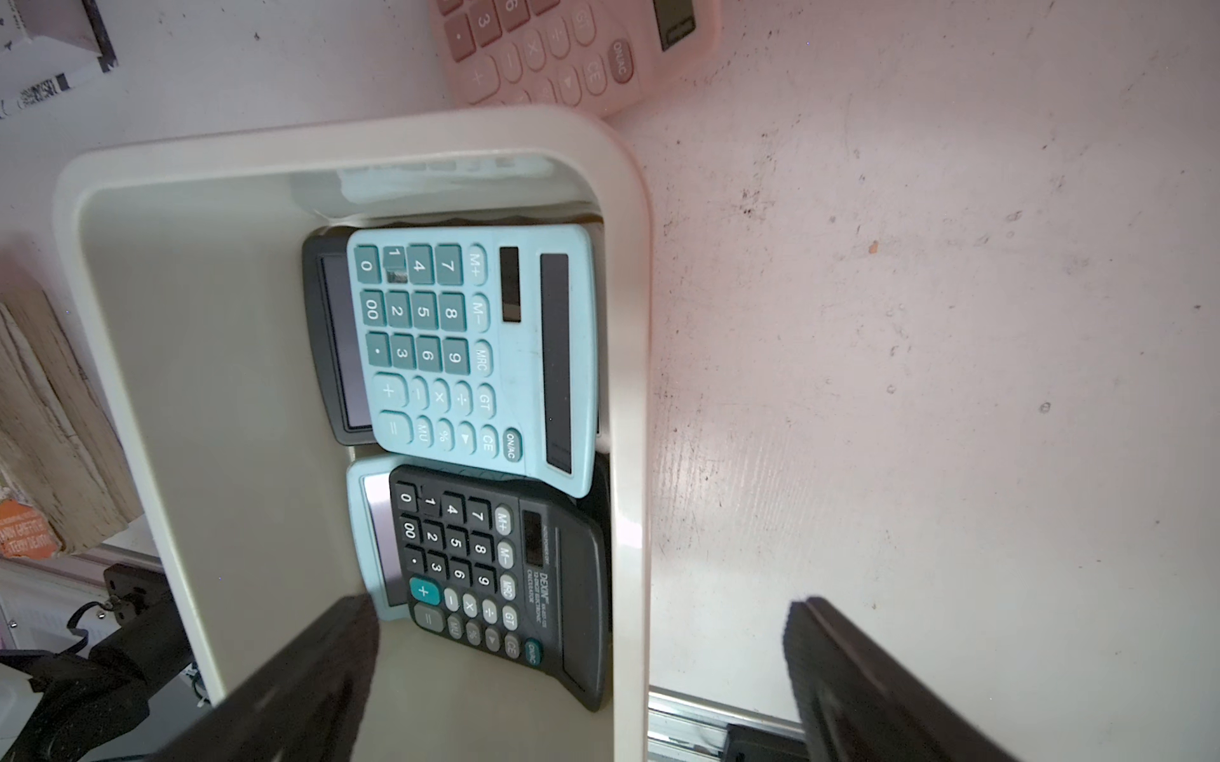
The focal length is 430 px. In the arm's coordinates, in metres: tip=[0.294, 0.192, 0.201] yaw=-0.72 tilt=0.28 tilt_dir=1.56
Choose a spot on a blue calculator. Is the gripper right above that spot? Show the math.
Blue calculator: at (476, 308)
Going straight down, the gripper lands at: (620, 501)
Error right in the picture ≈ -0.076 m
Error up in the picture ≈ 0.053 m
Picture right, in the arm's axes = (cos(yaw), sin(yaw)) = (cos(-0.72), sin(-0.72)) = (0.752, -0.659)
Picture up, in the arm's axes = (-sin(yaw), cos(yaw)) = (0.659, 0.752)
Move = error right · picture right + error up · picture up = -0.076 · (0.752, -0.659) + 0.053 · (0.659, 0.752) = (-0.022, 0.090) m
New position = tip + move = (0.294, 0.192) + (-0.022, 0.090) = (0.272, 0.282) m
Length of the move = √((-0.022)² + 0.090²) = 0.093 m
Lined up (within 0.02 m)? 0.093 ≥ 0.02, so no
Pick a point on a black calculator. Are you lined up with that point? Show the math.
Black calculator: at (480, 554)
Going straight down, the gripper lands at: (620, 501)
Error right in the picture ≈ -0.091 m
Error up in the picture ≈ -0.084 m
Picture right, in the arm's axes = (cos(yaw), sin(yaw)) = (cos(-0.72), sin(-0.72)) = (0.752, -0.659)
Picture up, in the arm's axes = (-sin(yaw), cos(yaw)) = (0.659, 0.752)
Move = error right · picture right + error up · picture up = -0.091 · (0.752, -0.659) + (-0.084) · (0.659, 0.752) = (-0.124, -0.003) m
New position = tip + move = (0.294, 0.192) + (-0.124, -0.003) = (0.170, 0.189) m
Length of the move = √((-0.124)² + (-0.003)²) = 0.124 m
Lined up (within 0.02 m)? 0.124 ≥ 0.02, so no
